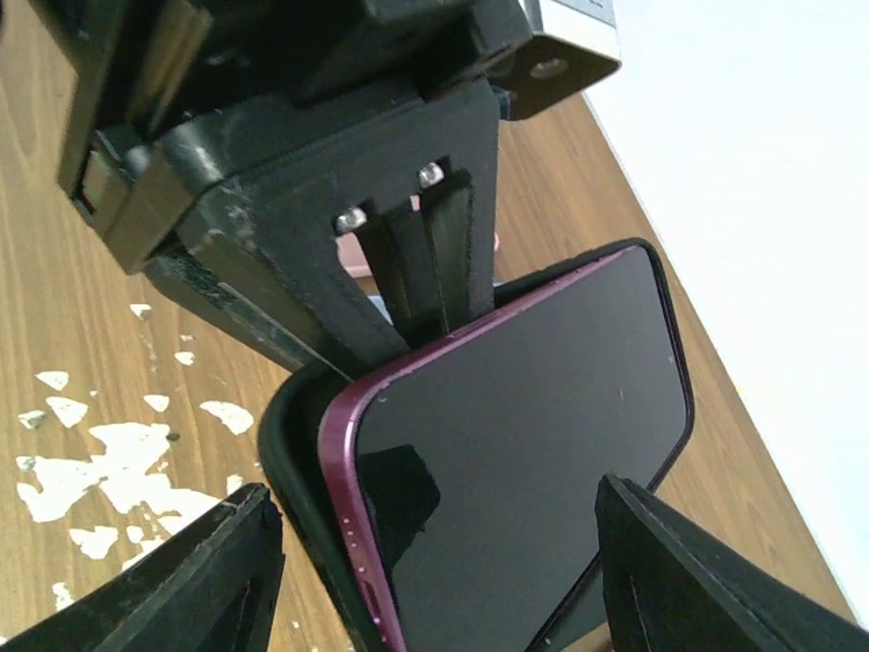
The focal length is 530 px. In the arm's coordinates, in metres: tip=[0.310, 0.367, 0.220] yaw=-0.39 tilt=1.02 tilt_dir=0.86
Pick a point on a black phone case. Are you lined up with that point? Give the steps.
Black phone case: pixel (291, 420)
Where the gripper would land, going straight down: (437, 511)
Offset right in the image ≈ -0.027 m
Offset up in the image ≈ 0.015 m
Image right, in the arm's axes = (cos(yaw), sin(yaw)) = (cos(-0.39), sin(-0.39)) = (0.925, -0.380)
Image up, in the arm's axes = (-sin(yaw), cos(yaw)) = (0.380, 0.925)
Move = offset right * image right + offset up * image up = -0.027 * (0.925, -0.380) + 0.015 * (0.380, 0.925) = (-0.019, 0.024) m
New position = tip + move = (0.310, 0.367) + (-0.019, 0.024) = (0.291, 0.391) m
Distance to move = sqrt((-0.019)^2 + 0.024^2) = 0.031 m
Lined up (within 0.02 m)? 0.031 >= 0.02, so no
